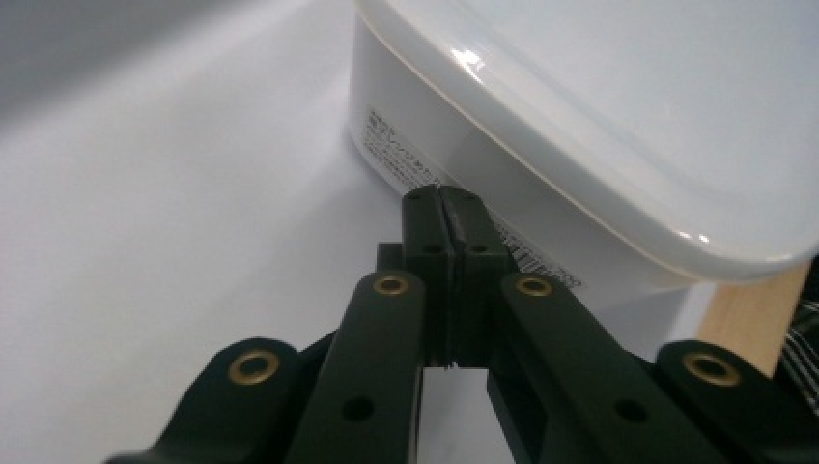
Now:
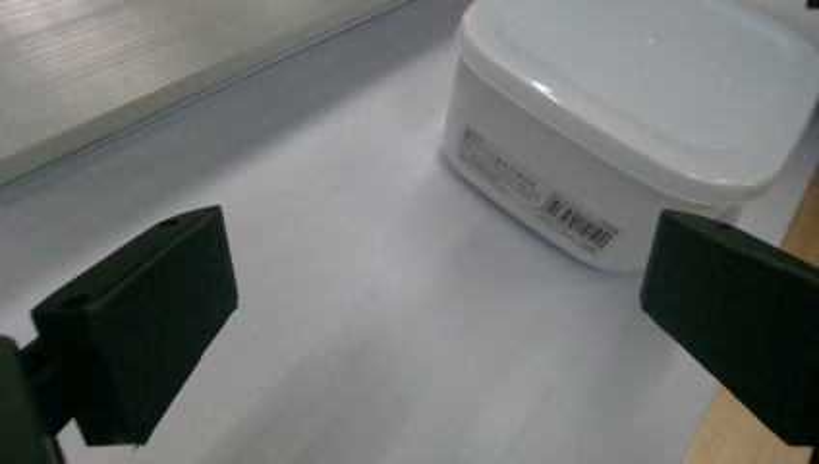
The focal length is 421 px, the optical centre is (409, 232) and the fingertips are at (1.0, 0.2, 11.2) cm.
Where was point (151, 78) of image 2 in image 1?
out of view
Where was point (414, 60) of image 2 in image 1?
out of view
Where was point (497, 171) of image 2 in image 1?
[417, 177]
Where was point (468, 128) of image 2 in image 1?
[374, 113]
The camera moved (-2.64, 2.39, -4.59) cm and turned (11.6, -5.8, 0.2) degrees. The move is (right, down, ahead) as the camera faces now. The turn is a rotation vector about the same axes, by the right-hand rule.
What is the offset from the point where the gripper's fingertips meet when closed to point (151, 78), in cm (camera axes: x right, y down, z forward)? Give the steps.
Same point in image 1: out of view, so can't triangulate
Estimated depth ~ 18.0 cm
Right of the camera ~ -11.2 cm
Down from the camera ~ -6.7 cm
Offset = (right, down, depth) - fingertips = (-11.2, -6.7, 18.0) - (1.0, 0.2, 11.2) = (-12.2, -6.9, 6.8) cm
Between the fingers? no
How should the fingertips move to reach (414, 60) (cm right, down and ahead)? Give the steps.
Same point in image 1: out of view, so can't triangulate
Estimated depth ~ 23.6 cm
Right of the camera = (x - centre x) * depth / focal length = (414 - 409) * 23.6 / 421 = 0.3 cm
Down from the camera = (y - centre y) * depth / focal length = (60 - 232) * 23.6 / 421 = -9.6 cm
Offset = (right, down, depth) - fingertips = (0.3, -9.6, 23.6) - (1.0, 0.2, 11.2) = (-0.7, -9.8, 12.4) cm
Between the fingers? no
